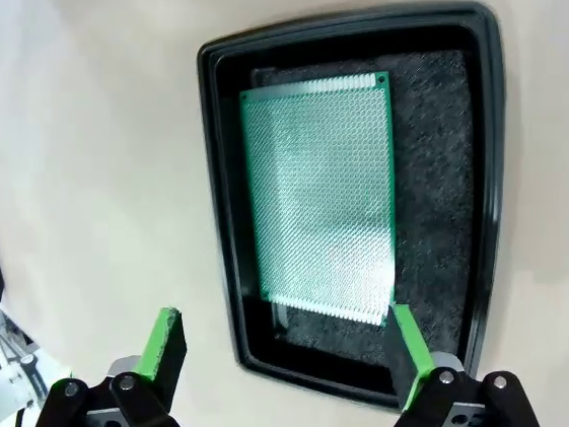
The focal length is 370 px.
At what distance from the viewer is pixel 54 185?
0.332m

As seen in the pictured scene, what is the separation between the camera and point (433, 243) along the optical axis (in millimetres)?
156

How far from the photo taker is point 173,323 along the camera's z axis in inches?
4.69

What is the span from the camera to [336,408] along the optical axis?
216 mm

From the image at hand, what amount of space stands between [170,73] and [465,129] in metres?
0.176

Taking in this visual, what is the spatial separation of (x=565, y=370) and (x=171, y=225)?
0.261 metres

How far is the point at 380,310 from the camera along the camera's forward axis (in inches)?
6.90

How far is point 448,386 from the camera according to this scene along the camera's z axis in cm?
8.3

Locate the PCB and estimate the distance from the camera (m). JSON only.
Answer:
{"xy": [322, 198], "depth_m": 0.176}

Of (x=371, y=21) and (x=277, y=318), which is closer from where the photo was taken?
(x=371, y=21)

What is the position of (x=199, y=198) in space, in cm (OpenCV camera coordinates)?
(-5.4, -1.0, 22.8)

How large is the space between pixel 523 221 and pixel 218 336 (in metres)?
0.211

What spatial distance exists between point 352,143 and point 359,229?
41mm

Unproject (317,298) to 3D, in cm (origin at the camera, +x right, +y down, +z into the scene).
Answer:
(1.8, 4.6, 19.1)

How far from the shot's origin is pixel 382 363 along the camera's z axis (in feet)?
0.600

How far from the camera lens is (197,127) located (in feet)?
0.705

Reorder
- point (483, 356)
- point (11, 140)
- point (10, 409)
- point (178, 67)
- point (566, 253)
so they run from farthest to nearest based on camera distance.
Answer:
1. point (10, 409)
2. point (11, 140)
3. point (178, 67)
4. point (483, 356)
5. point (566, 253)

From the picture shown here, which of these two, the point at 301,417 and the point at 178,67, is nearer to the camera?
the point at 178,67
